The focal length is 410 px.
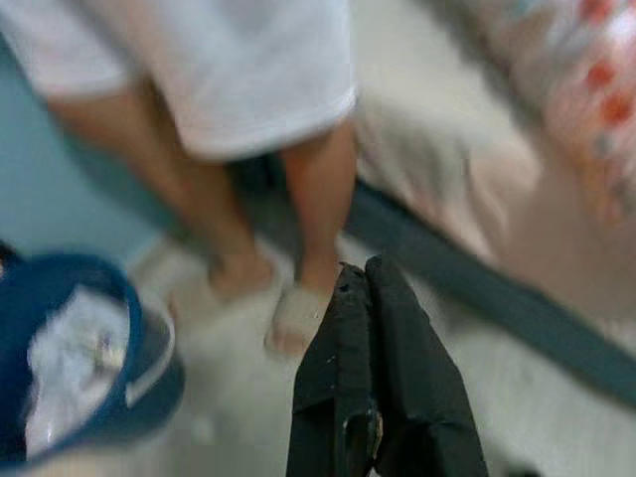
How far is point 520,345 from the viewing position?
0.80 m

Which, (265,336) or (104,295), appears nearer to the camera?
(104,295)

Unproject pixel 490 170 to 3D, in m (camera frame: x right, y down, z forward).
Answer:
(0.218, -0.089, 0.528)

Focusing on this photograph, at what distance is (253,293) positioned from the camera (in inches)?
33.79

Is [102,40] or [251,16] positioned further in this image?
[102,40]

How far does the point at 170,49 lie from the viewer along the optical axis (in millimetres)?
342

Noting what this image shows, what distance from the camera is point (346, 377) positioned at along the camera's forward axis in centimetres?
6.6

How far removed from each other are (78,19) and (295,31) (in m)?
0.23

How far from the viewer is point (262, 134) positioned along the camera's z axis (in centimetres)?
40.2

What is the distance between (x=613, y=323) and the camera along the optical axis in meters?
0.56

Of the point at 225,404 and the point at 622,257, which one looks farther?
the point at 225,404

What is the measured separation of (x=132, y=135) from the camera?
498mm

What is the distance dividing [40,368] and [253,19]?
63.0cm

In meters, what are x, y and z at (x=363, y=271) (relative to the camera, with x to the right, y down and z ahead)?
(0.009, 0.008, 0.096)

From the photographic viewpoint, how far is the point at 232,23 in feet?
1.04

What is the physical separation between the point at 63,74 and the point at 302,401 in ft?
1.64

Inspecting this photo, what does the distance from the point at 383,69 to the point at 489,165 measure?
21.9cm

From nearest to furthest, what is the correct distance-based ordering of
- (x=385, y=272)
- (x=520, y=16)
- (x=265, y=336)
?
(x=385, y=272) < (x=520, y=16) < (x=265, y=336)

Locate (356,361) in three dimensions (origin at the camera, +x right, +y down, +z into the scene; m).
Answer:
(0.006, 0.021, 0.068)

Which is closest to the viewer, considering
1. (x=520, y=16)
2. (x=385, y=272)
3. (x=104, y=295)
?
(x=385, y=272)

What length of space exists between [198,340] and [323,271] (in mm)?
294

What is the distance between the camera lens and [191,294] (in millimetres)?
847

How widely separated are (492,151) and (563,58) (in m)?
0.12
